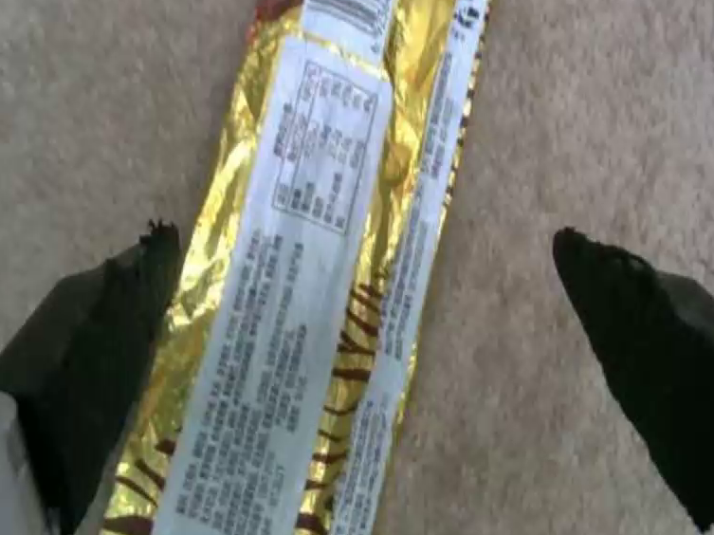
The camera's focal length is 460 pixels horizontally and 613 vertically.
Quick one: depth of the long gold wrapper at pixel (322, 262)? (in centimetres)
12.7
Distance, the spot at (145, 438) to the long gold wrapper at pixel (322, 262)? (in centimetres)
5.7
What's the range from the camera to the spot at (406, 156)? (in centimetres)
13.8
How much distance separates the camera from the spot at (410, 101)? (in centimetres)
13.9
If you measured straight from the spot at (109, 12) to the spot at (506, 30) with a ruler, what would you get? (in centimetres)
13.4
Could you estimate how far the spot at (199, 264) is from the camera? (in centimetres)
12.2
